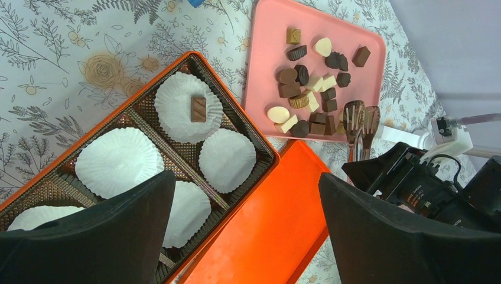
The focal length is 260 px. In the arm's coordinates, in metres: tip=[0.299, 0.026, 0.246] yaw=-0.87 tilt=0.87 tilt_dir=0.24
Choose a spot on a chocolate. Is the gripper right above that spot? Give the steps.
Chocolate: pixel (296, 52)
Going straight down, the gripper lands at: (174, 141)
Error right in the picture ≈ 0.199 m
Error up in the picture ≈ 0.135 m
Picture right, in the arm's axes = (cos(yaw), sin(yaw)) = (cos(-0.87), sin(-0.87)) = (0.645, -0.764)
Picture up, in the arm's axes = (-sin(yaw), cos(yaw)) = (0.764, 0.645)
Move = error right × picture right + error up × picture up = 0.199 × (0.645, -0.764) + 0.135 × (0.764, 0.645) = (0.231, -0.065) m
New position = tip + move = (0.299, 0.026) + (0.231, -0.065) = (0.530, -0.039) m
Distance to move = √(0.231² + (-0.065)²) = 0.240 m
Lined up (within 0.02 m)? 0.240 ≥ 0.02, so no
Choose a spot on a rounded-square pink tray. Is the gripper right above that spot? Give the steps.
Rounded-square pink tray: pixel (280, 14)
Going straight down, the gripper lands at: (174, 141)
Error right in the picture ≈ 0.178 m
Error up in the picture ≈ 0.197 m
Picture right, in the arm's axes = (cos(yaw), sin(yaw)) = (cos(-0.87), sin(-0.87)) = (0.645, -0.764)
Picture up, in the arm's axes = (-sin(yaw), cos(yaw)) = (0.764, 0.645)
Move = error right × picture right + error up × picture up = 0.178 × (0.645, -0.764) + 0.197 × (0.764, 0.645) = (0.265, -0.009) m
New position = tip + move = (0.299, 0.026) + (0.265, -0.009) = (0.564, 0.017) m
Distance to move = √(0.265² + (-0.009)²) = 0.265 m
Lined up (within 0.02 m)? 0.265 ≥ 0.02, so no
